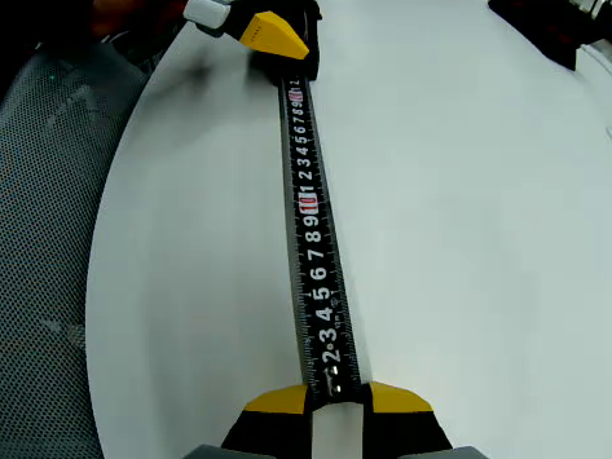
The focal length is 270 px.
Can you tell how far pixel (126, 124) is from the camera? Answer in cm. It's 24.4 cm away.
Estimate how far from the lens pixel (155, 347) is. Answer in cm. Looks like 14.0 cm.
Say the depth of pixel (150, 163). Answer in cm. Pixel (150, 163) sits about 19.8 cm away.
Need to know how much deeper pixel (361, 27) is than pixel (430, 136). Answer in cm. 7.4 cm farther.
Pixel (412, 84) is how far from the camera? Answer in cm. It's 20.2 cm away.
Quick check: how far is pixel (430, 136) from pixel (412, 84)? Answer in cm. Best guess: 6.4 cm.
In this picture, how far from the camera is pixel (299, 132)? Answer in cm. Pixel (299, 132) sits about 16.9 cm away.
